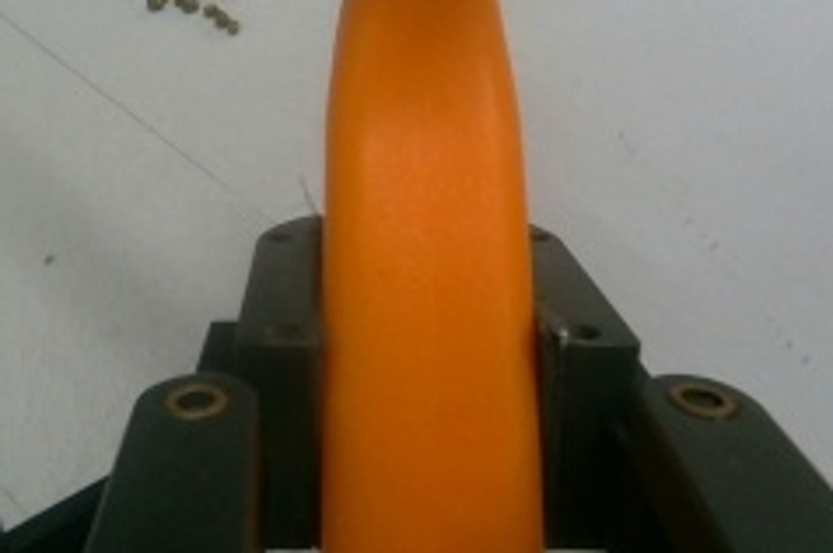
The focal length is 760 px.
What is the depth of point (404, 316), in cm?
8.0
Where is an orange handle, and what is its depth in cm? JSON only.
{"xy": [432, 467], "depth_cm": 7.4}
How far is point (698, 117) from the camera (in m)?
0.23
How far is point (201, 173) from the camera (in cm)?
21.8
